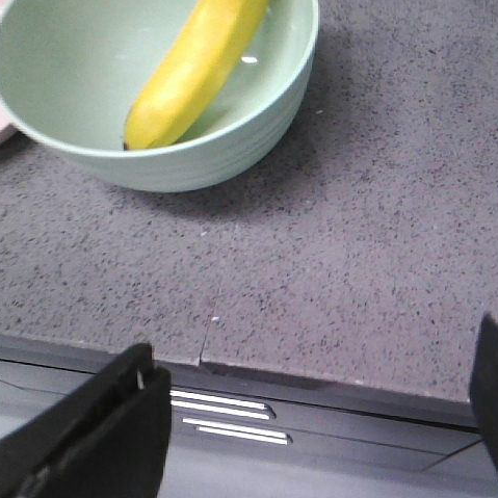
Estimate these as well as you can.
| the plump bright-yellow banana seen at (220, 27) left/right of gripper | Left. |
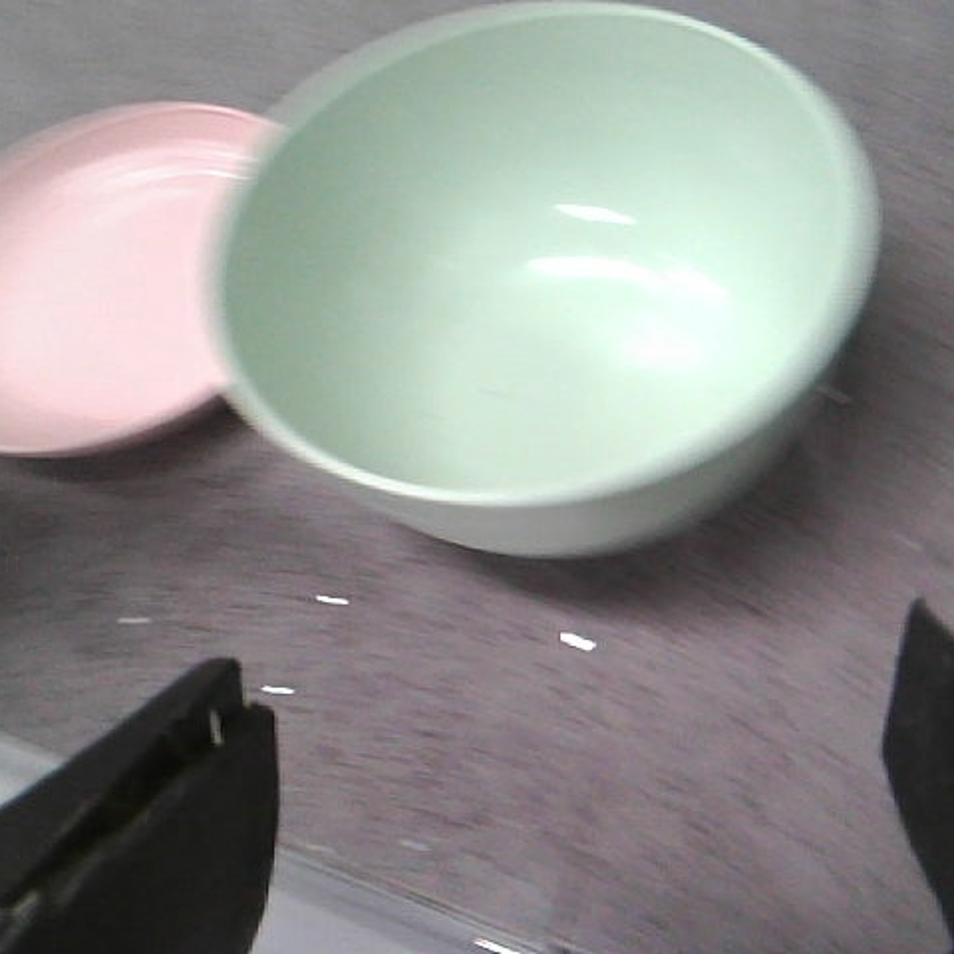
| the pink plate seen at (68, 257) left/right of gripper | Left. |
